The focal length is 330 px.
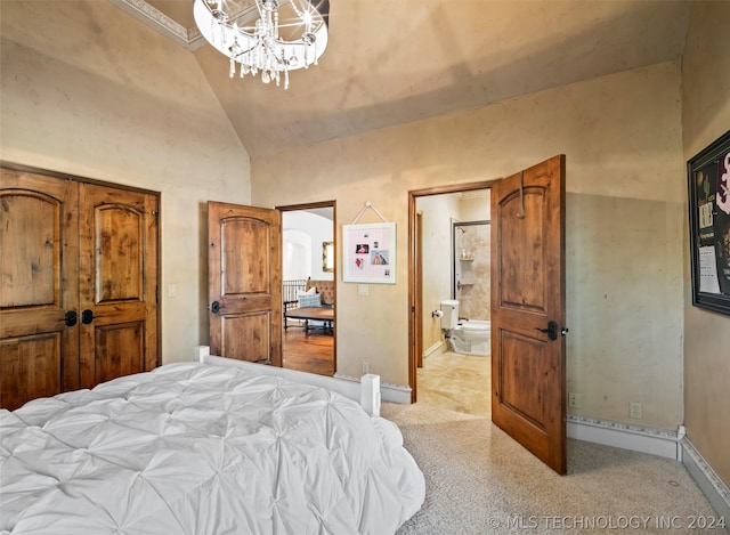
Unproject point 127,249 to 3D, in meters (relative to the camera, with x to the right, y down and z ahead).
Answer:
(-2.13, -0.16, 2.97)

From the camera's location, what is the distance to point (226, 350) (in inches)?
137

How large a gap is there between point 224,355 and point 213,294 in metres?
0.64

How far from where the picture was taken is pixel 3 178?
229 cm

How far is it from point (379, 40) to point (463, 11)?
648 mm

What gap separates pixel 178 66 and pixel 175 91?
0.82ft

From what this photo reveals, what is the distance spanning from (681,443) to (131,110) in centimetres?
499

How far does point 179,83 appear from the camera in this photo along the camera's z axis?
10.8 feet

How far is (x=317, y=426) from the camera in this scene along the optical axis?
1.33 m

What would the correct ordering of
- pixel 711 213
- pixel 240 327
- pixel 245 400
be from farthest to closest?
pixel 240 327 → pixel 711 213 → pixel 245 400

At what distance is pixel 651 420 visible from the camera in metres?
2.31

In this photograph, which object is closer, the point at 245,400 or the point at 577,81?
the point at 245,400

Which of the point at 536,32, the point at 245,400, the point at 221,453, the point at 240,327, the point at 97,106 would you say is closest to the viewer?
the point at 221,453

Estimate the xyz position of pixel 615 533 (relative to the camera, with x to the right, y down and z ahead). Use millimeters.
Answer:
(1232, 1308, 1633)

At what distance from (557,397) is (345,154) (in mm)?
2840

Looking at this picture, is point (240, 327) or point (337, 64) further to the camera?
point (240, 327)

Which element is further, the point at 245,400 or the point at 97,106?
the point at 97,106

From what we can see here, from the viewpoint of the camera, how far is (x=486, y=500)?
185cm

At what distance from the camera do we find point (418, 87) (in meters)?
2.85

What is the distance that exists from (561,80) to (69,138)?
3834mm

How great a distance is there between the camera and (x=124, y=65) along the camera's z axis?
2.92 metres

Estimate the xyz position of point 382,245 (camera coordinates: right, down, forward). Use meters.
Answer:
(0.18, -0.22, 3.29)

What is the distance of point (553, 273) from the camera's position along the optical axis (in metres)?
2.11
